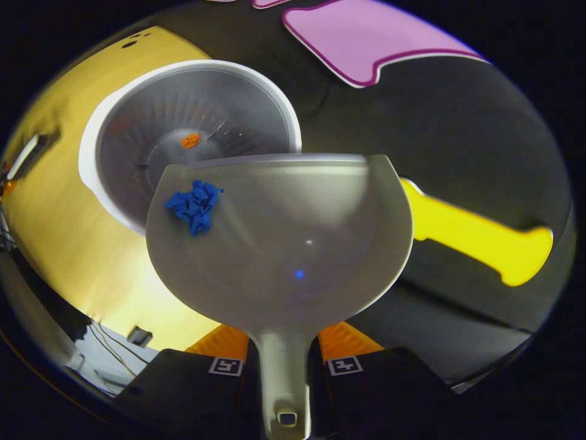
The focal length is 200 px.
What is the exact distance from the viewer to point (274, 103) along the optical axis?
0.653ft

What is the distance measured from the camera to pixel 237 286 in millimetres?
146

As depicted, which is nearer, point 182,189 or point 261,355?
point 261,355

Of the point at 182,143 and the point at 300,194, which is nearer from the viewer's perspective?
the point at 300,194

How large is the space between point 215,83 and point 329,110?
15.8 cm

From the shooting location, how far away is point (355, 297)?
11.9cm

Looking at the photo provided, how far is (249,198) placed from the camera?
0.551ft

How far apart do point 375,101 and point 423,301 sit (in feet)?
1.91

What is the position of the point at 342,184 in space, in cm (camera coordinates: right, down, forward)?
(4.4, -3.5, 16.6)

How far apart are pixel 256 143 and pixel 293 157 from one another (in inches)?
4.66

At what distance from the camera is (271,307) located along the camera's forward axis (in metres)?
0.13

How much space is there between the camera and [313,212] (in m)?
0.17

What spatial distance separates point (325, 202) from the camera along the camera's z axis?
0.17 meters

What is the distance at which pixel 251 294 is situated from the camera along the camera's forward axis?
14.3 centimetres

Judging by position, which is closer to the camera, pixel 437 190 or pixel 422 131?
pixel 422 131

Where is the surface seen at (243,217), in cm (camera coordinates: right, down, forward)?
(-4.3, -0.2, 16.7)

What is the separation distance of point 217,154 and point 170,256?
0.758 feet

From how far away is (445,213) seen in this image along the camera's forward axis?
20.7cm

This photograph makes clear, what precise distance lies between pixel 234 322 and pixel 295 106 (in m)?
0.33

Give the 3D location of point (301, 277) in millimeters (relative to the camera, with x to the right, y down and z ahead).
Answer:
(8, 54, 154)

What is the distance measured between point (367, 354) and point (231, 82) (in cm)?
30.3

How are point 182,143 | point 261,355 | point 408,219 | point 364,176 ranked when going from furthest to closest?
1. point 182,143
2. point 364,176
3. point 408,219
4. point 261,355

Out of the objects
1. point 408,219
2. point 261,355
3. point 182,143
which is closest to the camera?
point 261,355
